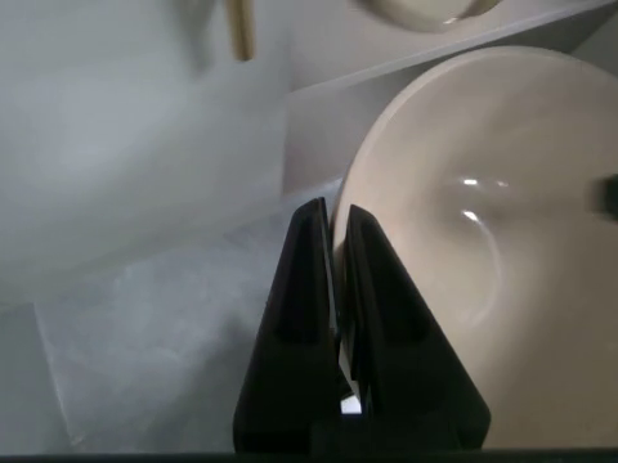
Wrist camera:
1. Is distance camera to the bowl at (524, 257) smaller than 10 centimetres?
No.
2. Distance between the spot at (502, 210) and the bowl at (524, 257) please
Approximately 2.1 centimetres.
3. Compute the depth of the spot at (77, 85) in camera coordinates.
Its depth is about 21.2 centimetres.
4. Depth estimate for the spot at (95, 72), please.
20.8 centimetres.
